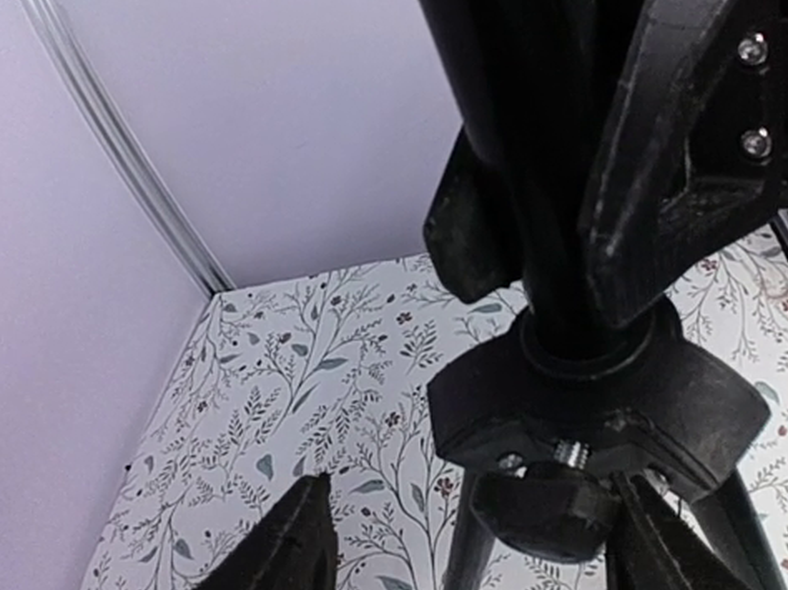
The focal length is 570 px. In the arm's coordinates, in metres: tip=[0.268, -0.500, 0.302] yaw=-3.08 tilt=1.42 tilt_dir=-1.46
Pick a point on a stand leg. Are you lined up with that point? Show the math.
Stand leg: pixel (471, 540)
Going straight down, the gripper lands at: (470, 503)
Error right in the image ≈ -0.020 m
Error up in the image ≈ 0.019 m (measured parallel to the ground, though from here the point appears below the landing spot)
Image right, in the arm's axes = (cos(yaw), sin(yaw)) = (cos(-3.08), sin(-3.08)) = (-0.998, -0.062)
Image up, in the arm's axes = (-sin(yaw), cos(yaw)) = (0.062, -0.998)
Move = error right · image right + error up · image up = -0.020 · (-0.998, -0.062) + 0.019 · (0.062, -0.998) = (0.021, -0.018) m
Target = tip + move = (0.268, -0.500) + (0.021, -0.018) = (0.289, -0.518) m
Distance to move = √(0.021² + (-0.018)²) = 0.028 m
Lined up (within 0.02 m)? 0.028 ≥ 0.02, so no
